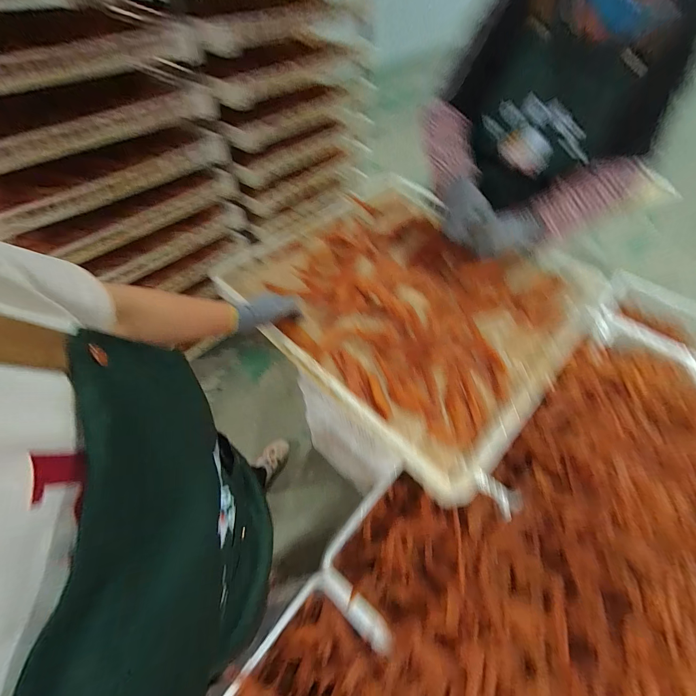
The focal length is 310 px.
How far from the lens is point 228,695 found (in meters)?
0.735

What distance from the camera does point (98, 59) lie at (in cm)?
66.8

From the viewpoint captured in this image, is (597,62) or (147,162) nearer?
(597,62)

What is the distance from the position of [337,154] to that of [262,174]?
0.424 metres

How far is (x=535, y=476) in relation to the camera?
3.313 feet

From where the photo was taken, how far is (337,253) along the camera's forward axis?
84.5 centimetres

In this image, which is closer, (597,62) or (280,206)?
(597,62)

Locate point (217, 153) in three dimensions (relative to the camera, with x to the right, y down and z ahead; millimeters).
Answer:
(-436, -649, 1025)

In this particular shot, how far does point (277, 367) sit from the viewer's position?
1527mm

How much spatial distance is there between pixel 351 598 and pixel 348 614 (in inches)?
1.46

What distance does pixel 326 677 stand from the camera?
77.5cm

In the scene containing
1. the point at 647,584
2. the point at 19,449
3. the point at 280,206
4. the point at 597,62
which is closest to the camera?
the point at 19,449

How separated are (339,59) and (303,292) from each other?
1145mm

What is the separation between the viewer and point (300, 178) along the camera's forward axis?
1319mm

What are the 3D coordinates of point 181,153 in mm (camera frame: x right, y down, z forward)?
(-496, -578, 911)

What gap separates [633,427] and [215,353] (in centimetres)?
172.1

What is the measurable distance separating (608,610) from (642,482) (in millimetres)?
370

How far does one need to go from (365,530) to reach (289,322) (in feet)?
2.483

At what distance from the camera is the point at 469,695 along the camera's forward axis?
26.94 inches

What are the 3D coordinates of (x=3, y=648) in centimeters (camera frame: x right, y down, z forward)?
(-15.2, 13.3, 13.5)

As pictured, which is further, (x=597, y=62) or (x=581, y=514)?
(x=581, y=514)

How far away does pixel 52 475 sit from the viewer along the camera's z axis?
0.542 feet

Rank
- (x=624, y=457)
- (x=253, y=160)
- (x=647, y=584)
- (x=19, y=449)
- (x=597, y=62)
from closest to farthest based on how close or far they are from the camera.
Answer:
1. (x=19, y=449)
2. (x=597, y=62)
3. (x=647, y=584)
4. (x=624, y=457)
5. (x=253, y=160)
